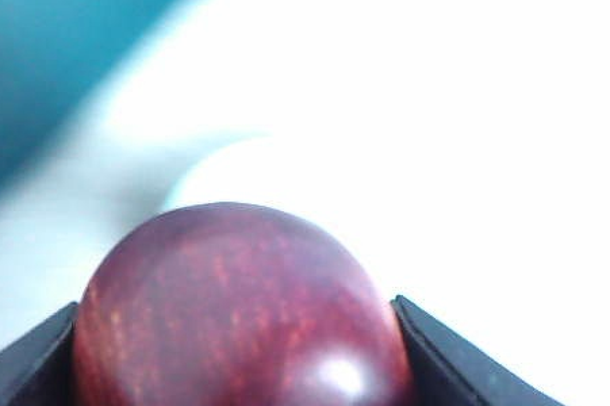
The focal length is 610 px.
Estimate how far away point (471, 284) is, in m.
0.36
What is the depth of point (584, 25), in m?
0.43
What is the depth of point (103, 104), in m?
0.34
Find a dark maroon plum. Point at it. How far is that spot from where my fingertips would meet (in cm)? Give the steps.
Where the fingertips would meet: at (245, 316), depth ~ 12.3 cm
Dark maroon plum: at (240, 360), depth ~ 8.2 cm
Ahead = object depth - fingertip depth = 8.2 - 12.3 = -4.1 cm
Right of the fingertips ~ -0.1 cm
Down from the fingertips ~ -0.4 cm
Distance = sqrt(ahead**2 + right**2 + down**2) = sqrt((-4.1)**2 + (-0.1)**2 + (-0.4)**2) = 4.1 cm
